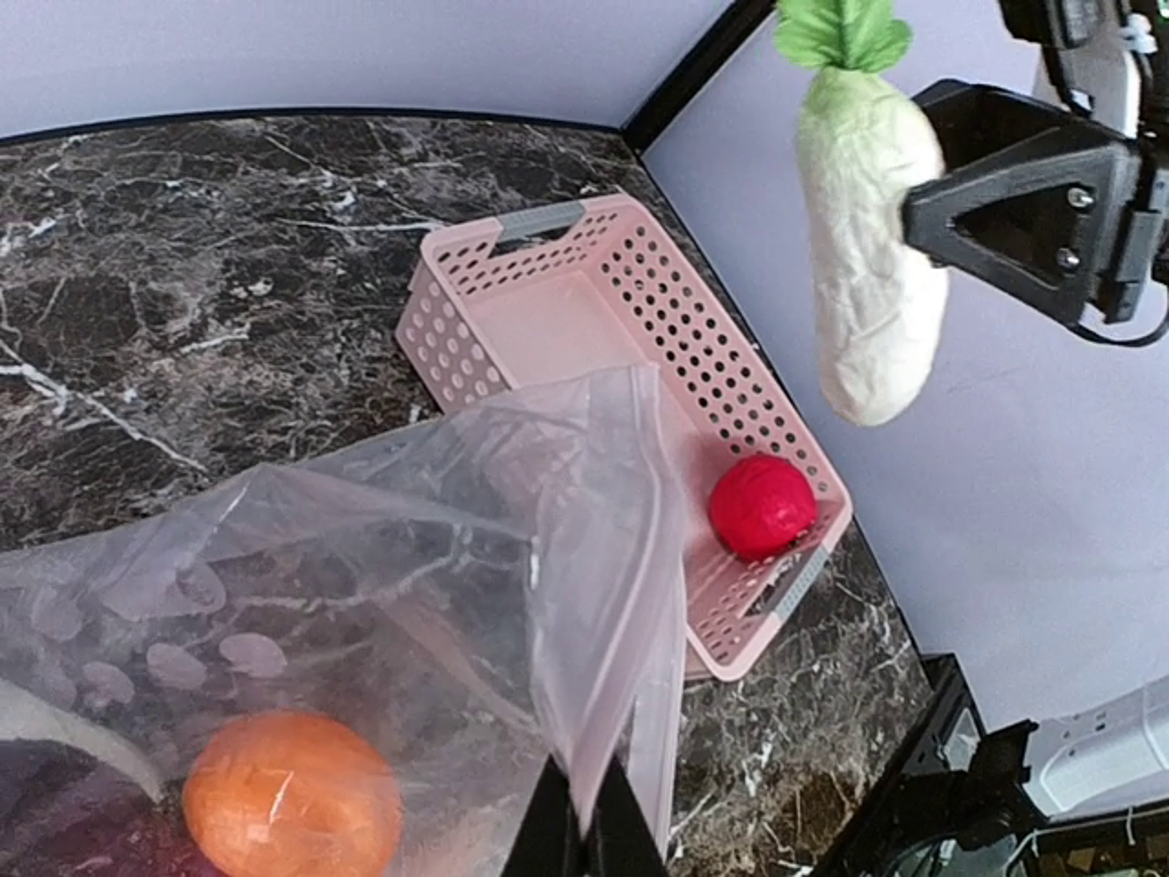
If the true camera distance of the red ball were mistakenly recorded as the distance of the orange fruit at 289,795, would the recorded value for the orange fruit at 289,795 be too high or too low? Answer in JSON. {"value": "too high"}
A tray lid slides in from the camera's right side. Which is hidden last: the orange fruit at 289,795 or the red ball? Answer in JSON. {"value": "the orange fruit"}
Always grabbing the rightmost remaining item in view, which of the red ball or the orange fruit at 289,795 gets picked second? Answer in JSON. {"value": "the orange fruit"}
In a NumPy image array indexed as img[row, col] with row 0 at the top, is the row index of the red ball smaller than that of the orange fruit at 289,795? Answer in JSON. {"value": "yes"}
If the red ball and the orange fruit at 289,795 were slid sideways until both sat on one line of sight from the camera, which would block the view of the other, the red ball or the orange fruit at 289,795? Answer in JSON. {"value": "the orange fruit"}
